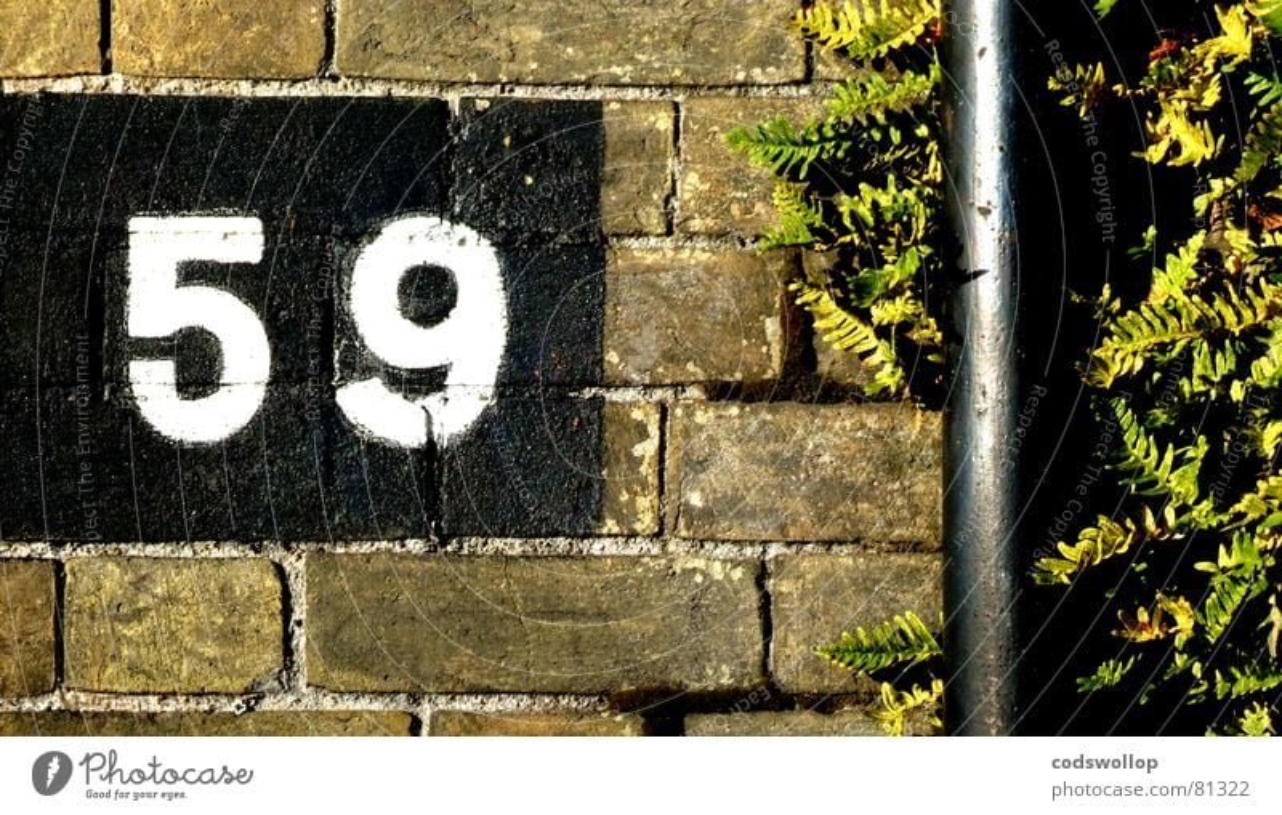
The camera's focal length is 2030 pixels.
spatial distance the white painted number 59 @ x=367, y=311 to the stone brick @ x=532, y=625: 17.8 cm
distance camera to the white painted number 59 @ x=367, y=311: 101.5 cm
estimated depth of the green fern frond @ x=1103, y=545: 94.6 cm
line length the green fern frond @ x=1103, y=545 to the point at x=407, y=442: 34.4 cm
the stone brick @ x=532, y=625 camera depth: 102.5 cm
